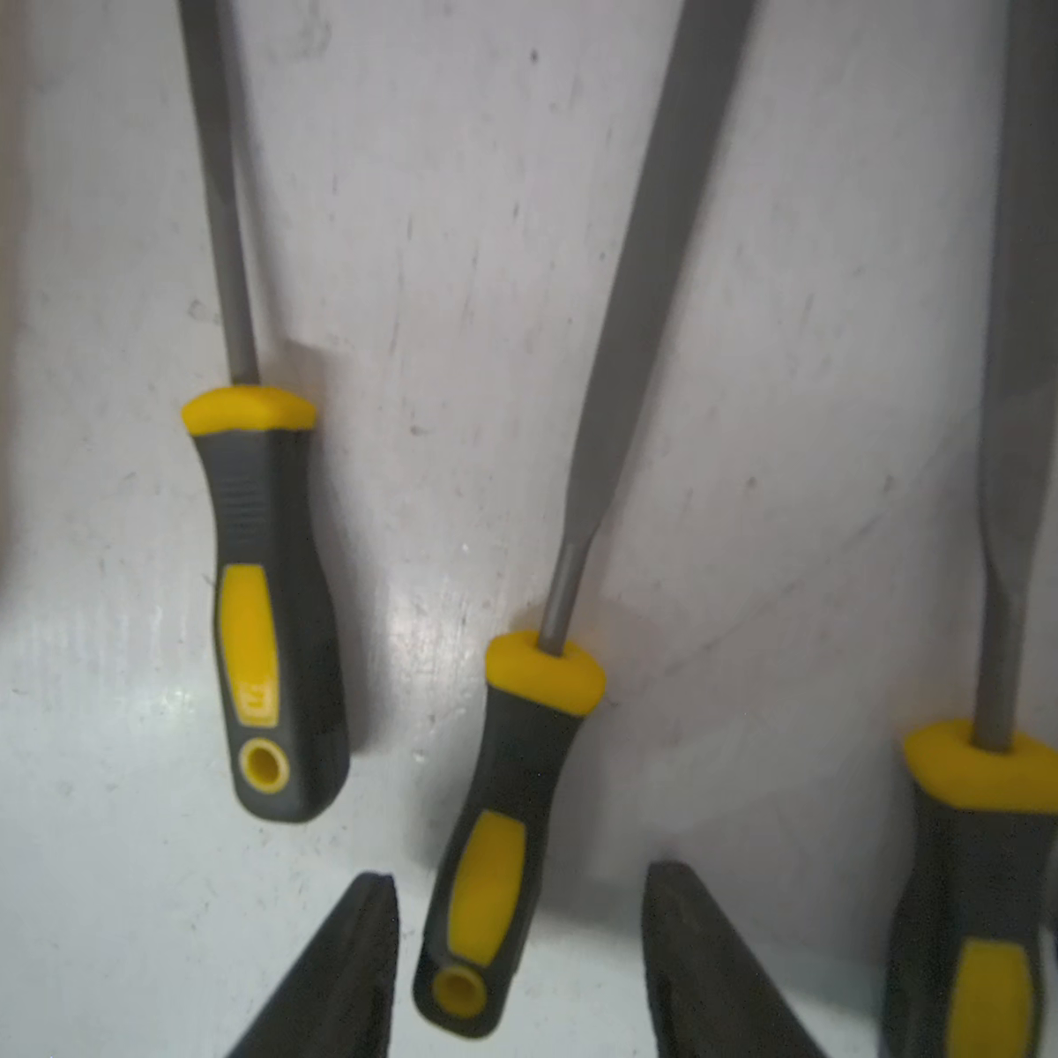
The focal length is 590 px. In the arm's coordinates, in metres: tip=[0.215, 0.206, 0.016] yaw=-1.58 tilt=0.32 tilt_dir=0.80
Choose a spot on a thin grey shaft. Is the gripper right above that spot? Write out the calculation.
Thin grey shaft: pixel (1047, 68)
Spot straight below the gripper: (461, 880)
Offset right in the image ≈ 0.060 m
Offset up in the image ≈ 0.103 m
Image right, in the arm's axes = (cos(yaw), sin(yaw)) = (cos(-1.58), sin(-1.58)) = (-0.009, -1.000)
Image up, in the arm's axes = (-sin(yaw), cos(yaw)) = (1.000, -0.009)
Move = offset right * image right + offset up * image up = 0.060 * (-0.009, -1.000) + 0.103 * (1.000, -0.009) = (0.102, -0.061) m
Target = tip + move = (0.215, 0.206) + (0.102, -0.061) = (0.317, 0.145) m
Length of the move = sqrt(0.102^2 + (-0.061)^2) = 0.119 m
Lined up (within 0.02 m)? 0.119 >= 0.02, so no
